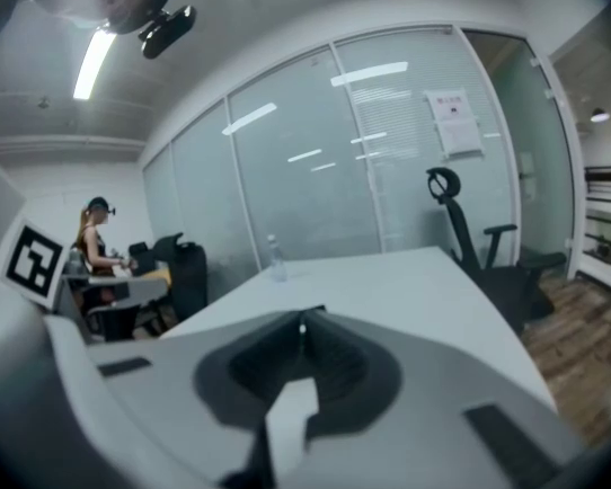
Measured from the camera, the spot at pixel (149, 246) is 92 inches away.
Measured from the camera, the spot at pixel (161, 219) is 83 inches away.
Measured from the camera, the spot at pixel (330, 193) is 47 inches away.
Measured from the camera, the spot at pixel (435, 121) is 31 inches away.
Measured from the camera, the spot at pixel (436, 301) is 16 inches away.
